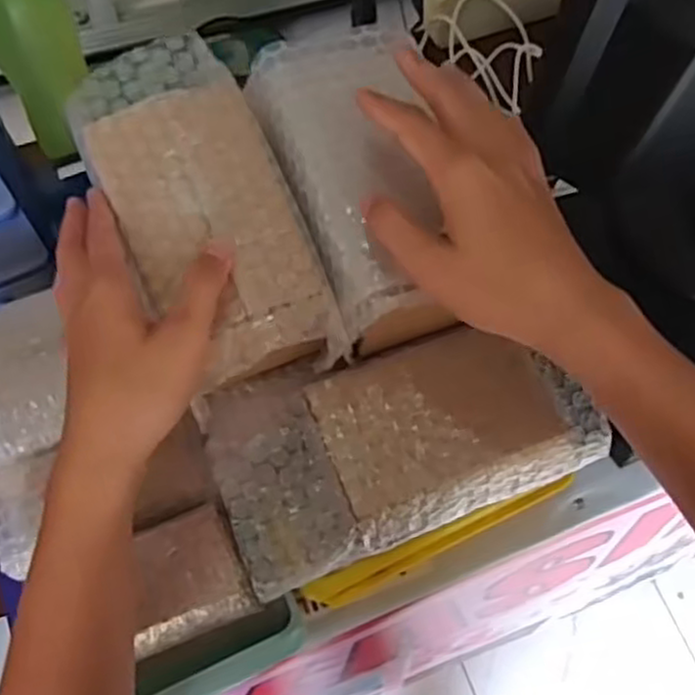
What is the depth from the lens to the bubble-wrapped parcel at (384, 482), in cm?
42.7
